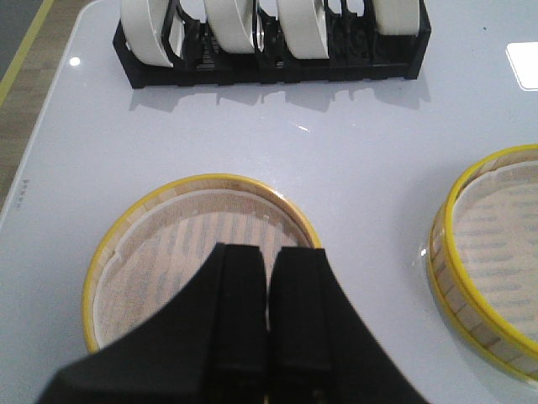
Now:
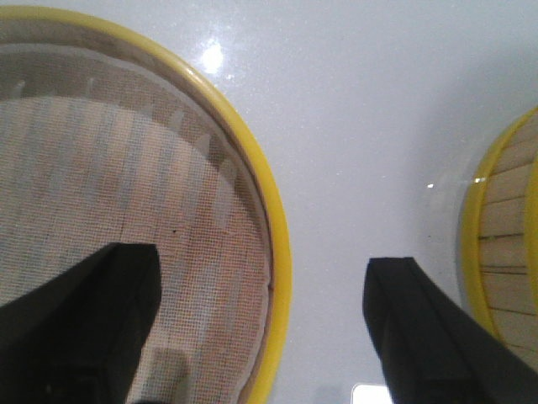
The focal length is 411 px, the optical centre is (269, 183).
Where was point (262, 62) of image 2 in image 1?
[305, 187]
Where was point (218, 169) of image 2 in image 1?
[288, 236]
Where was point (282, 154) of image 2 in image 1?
[321, 230]
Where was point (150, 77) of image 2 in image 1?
[254, 197]
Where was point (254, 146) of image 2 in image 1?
[303, 216]
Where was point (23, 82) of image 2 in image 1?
[198, 209]
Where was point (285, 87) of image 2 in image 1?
[318, 197]
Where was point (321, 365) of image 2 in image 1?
hidden
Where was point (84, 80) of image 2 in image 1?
[224, 203]
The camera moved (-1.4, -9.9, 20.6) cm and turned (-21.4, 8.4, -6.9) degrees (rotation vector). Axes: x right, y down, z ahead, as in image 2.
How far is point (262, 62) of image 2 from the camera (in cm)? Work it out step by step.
Same point in image 1: (305, 187)
Lens distortion: small
Corrected for the turn = (305, 187) rotated by (21.4, -8.4, 6.9) degrees = (253, 28)
Parallax in y = 28 - 62 = -34 px
Pixels from centre = 28 - 183 = -155 px
Depth = (focal length * move down - pixels from centre * move ahead) / parallax = (411 * (-9.9) - (-155) * 20.6) / (-34) = (-4068.9 - (-3193)) / (-34) = -875.9 / (-34) = 25.8 cm
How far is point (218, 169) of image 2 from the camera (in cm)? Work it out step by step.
Same point in image 1: (288, 236)
Lens distortion: small
Corrected for the turn = (288, 236) rotated by (21.4, -8.4, 6.9) degrees = (230, 78)
Parallax in y = 78 - 169 = -91 px
Pixels from centre = 78 - 183 = -105 px
Depth = (focal length * move down - pixels from centre * move ahead) / parallax = (411 * (-9.9) - (-105) * 20.6) / (-91) = (-4068.9 - (-2163)) / (-91) = -1905.9 / (-91) = 20.9 cm
